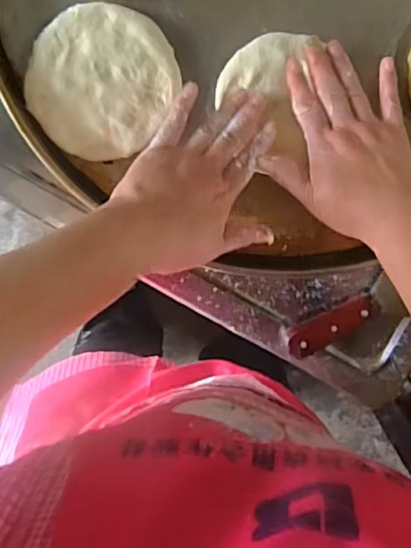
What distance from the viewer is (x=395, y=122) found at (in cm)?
45.5

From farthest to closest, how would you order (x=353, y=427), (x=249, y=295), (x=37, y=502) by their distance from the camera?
1. (x=353, y=427)
2. (x=249, y=295)
3. (x=37, y=502)

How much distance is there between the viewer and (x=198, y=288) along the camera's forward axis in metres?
0.57

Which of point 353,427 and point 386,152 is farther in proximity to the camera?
point 353,427

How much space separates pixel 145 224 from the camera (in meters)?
0.42

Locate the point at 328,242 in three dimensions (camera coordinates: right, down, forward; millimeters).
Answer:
(113, -30, 524)

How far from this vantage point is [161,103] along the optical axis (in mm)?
484

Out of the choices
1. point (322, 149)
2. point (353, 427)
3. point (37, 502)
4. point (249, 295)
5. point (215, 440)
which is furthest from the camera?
point (353, 427)

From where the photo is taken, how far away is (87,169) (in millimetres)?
508

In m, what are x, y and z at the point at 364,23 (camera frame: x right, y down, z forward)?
(0.141, -0.222, 0.475)

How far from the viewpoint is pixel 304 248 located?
1.714 ft

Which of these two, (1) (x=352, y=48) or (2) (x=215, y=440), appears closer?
(2) (x=215, y=440)

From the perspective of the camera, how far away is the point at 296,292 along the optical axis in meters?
0.58

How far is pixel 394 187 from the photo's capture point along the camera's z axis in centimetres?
42.8

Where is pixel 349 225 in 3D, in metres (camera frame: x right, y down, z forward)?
(0.113, -0.039, 0.445)

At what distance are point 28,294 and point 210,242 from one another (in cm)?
14.5

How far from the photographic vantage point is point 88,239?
0.40 m

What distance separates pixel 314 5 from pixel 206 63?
11.1 cm

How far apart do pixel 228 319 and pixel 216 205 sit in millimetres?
156

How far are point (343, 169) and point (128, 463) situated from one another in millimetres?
270

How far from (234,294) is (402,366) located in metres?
0.18

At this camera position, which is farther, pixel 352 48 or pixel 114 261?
pixel 352 48

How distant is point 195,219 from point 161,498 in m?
0.23
